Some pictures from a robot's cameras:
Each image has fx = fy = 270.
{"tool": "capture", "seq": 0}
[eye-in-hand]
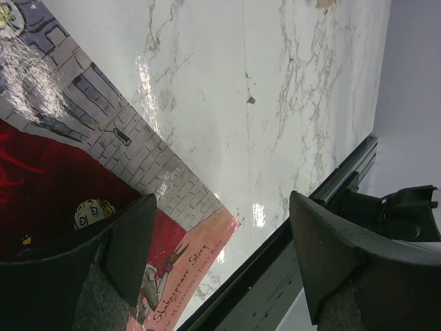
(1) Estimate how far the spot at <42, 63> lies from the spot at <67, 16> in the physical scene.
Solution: 1.0 in
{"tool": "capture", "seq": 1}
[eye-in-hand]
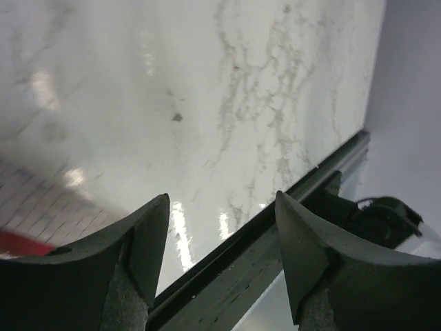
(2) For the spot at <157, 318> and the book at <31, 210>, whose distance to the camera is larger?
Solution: the spot at <157, 318>
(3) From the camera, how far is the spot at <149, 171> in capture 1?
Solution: 7.9 in
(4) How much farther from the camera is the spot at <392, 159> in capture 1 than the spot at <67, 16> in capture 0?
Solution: 21.8 in
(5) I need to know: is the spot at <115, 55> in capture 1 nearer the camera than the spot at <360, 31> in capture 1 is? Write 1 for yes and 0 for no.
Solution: 1
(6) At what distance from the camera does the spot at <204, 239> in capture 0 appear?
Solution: 7.6 in
